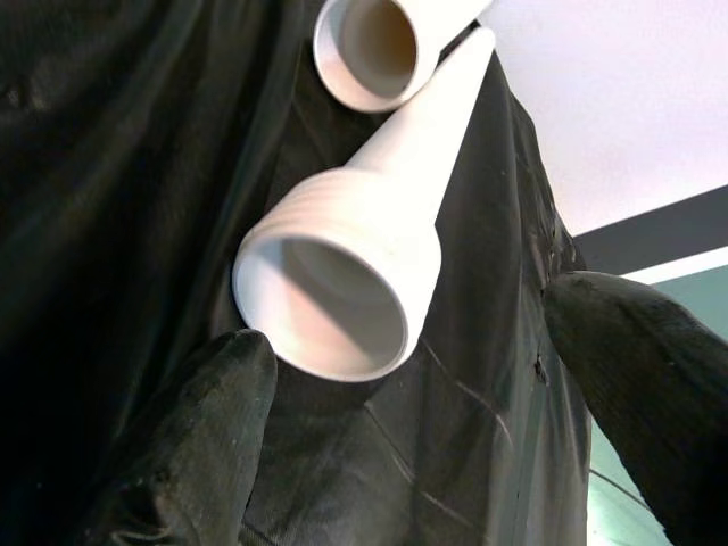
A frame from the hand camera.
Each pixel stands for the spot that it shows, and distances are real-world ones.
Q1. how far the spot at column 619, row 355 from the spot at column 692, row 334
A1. 1.0 cm

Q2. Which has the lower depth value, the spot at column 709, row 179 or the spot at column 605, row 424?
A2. the spot at column 605, row 424

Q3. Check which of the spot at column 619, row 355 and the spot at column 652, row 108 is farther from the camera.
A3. the spot at column 652, row 108

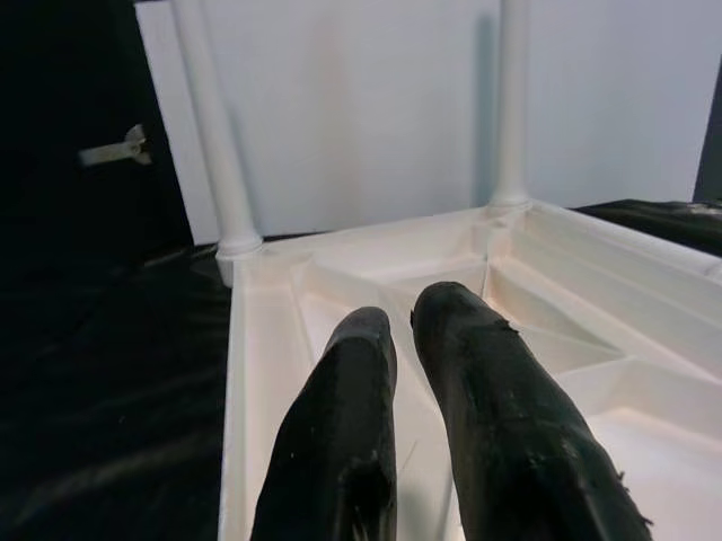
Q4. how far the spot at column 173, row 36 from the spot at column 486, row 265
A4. 37.9 cm

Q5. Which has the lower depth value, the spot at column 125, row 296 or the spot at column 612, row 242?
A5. the spot at column 612, row 242

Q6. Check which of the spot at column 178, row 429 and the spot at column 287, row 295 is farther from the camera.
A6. the spot at column 287, row 295

